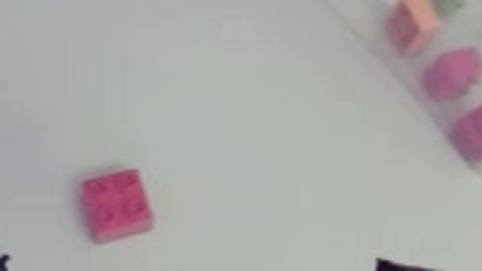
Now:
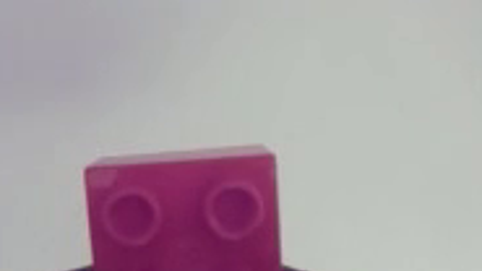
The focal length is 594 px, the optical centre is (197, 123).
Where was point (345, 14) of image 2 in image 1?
[249, 56]
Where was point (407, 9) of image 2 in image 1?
[286, 49]
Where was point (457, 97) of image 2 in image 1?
[325, 92]
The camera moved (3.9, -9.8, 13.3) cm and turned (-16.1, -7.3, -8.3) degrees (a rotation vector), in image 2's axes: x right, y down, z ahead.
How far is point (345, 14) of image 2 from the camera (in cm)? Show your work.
Same point in image 1: (249, 56)
Lens distortion: small
Without the rotation = (249, 56) rotated by (16.1, 7.3, 8.3) degrees = (357, -111)
Parallax in y = -111 - 14 = -125 px
Pixels from centre = -111 - 123 = -234 px
Depth = (focal length * move down - pixels from centre * move ahead) / parallax = (594 * (-9.8) - (-234) * 13.3) / (-125) = (-5821.2 - (-3112.2)) / (-125) = -2709 / (-125) = 21.7 cm
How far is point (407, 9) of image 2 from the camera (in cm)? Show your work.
Same point in image 1: (286, 49)
Lens distortion: too large to triangulate
Estimated depth: about 22.2 cm
